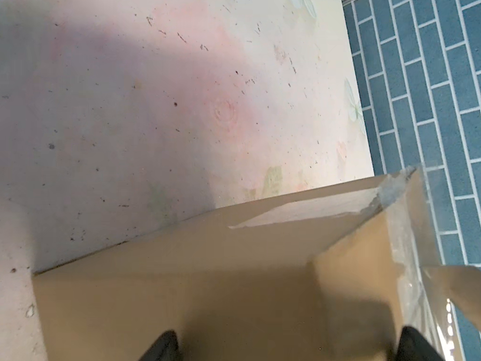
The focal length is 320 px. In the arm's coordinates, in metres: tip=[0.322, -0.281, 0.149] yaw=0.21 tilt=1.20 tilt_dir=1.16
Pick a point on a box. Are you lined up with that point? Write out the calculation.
Box: pixel (284, 284)
Spot straight below the gripper: (282, 343)
Offset right in the image ≈ -0.022 m
Offset up in the image ≈ 0.014 m
Image right, in the arm's axes = (cos(yaw), sin(yaw)) = (cos(0.21), sin(0.21)) = (0.978, 0.208)
Image up, in the arm's axes = (-sin(yaw), cos(yaw)) = (-0.208, 0.978)
Move = offset right × image right + offset up × image up = -0.022 × (0.978, 0.208) + 0.014 × (-0.208, 0.978) = (-0.024, 0.009) m
Target = tip + move = (0.322, -0.281) + (-0.024, 0.009) = (0.298, -0.272) m
Length of the move = √((-0.024)² + 0.009²) = 0.026 m
Lined up (within 0.02 m)? 0.026 ≥ 0.02, so no
